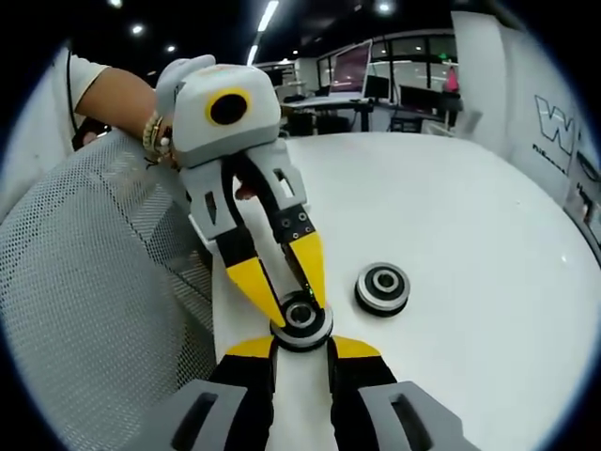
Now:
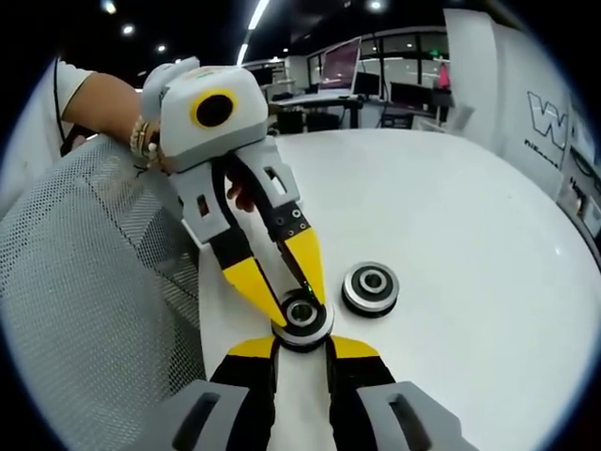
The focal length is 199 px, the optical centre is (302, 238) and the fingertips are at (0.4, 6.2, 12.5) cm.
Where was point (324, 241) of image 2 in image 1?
[328, 245]
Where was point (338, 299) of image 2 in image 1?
[351, 297]
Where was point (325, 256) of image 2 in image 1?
[329, 259]
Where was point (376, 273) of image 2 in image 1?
[388, 274]
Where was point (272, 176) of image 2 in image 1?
[281, 178]
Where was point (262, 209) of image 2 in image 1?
[269, 210]
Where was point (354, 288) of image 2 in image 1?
[367, 287]
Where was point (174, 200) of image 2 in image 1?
[183, 196]
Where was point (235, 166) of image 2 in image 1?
[245, 166]
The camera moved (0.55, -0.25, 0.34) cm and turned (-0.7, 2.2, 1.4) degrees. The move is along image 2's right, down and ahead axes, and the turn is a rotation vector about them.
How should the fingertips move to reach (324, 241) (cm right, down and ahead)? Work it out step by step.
Match in image 1: (328, 245)
Lens distortion: small
Corrected for the turn = (328, 245) rotated by (0.7, -2.2, -1.4) degrees = (320, 242)
Disparity in x = 320 - 324 = -4 px, too small to triangulate
Depth ≈ 19.5 cm
Right of the camera = (x - centre x) × depth / focal length = (324 - 302) × 19.5 / 199 = 2.2 cm
Down from the camera = (y - centre y) × depth / focal length = (241 - 238) × 19.5 / 199 = 0.3 cm
From the fingertips = (right, down, depth) - fingertips = (2.2, 0.3, 19.5) - (0.4, 6.2, 12.5) = (1.8, -5.9, 7.0) cm
Would the fingertips close on that exact spot? no
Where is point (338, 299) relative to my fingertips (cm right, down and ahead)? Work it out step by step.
Match in image 1: (351, 297)
Lens distortion: small
Corrected for the turn = (351, 297) rotated by (0.7, -2.2, -1.4) degrees = (344, 293)
Disparity in x = 344 - 338 = 6 px, too small to triangulate
Depth ≈ 14.8 cm
Right of the camera ≈ 2.8 cm
Down from the camera ≈ 4.7 cm
From the fingertips = (right, down, depth) - fingertips = (2.8, 4.7, 14.8) - (0.4, 6.2, 12.5) = (2.4, -1.5, 2.3) cm
Would the fingertips close on that exact spot? no
